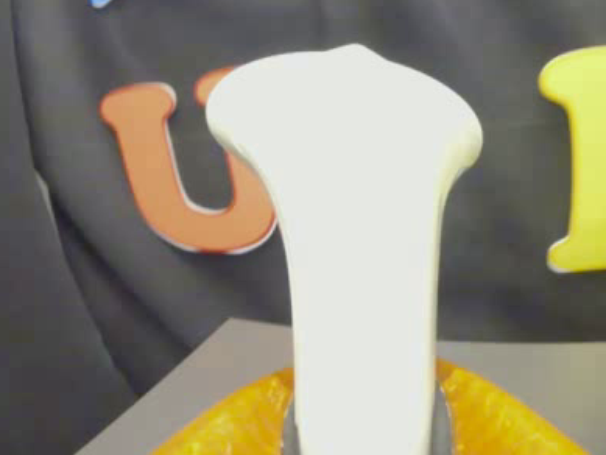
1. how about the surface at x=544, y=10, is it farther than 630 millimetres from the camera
No.
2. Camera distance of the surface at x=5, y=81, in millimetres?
Around 698 millimetres.
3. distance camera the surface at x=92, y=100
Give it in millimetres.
Looks like 731 millimetres.
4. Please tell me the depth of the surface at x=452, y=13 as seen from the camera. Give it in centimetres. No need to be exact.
Approximately 50 centimetres.
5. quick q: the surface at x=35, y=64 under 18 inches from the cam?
No.
